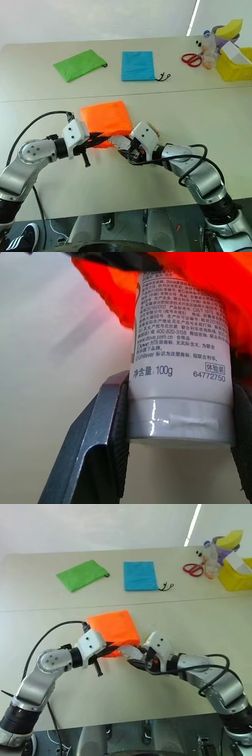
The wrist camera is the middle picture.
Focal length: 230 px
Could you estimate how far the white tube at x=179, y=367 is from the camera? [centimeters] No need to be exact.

8 cm or so.

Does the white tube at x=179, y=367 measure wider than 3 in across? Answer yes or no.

no

